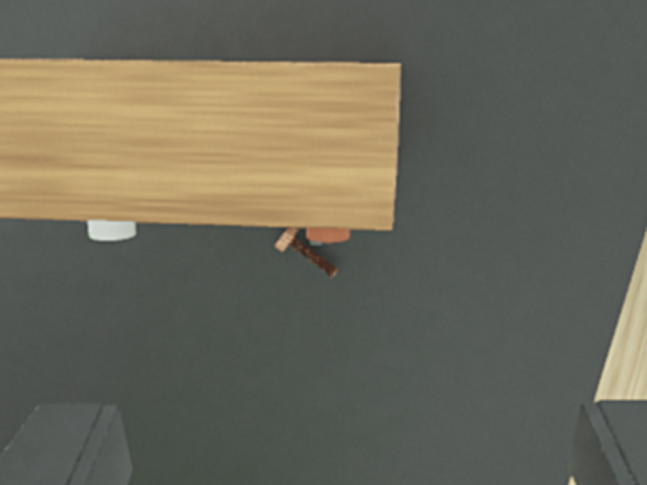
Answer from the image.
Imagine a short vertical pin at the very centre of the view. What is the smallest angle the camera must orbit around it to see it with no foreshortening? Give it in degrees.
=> 74 deg.
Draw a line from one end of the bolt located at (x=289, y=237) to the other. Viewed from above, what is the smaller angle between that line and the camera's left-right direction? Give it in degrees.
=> 36 deg.
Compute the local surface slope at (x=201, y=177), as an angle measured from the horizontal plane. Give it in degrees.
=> 0 deg.
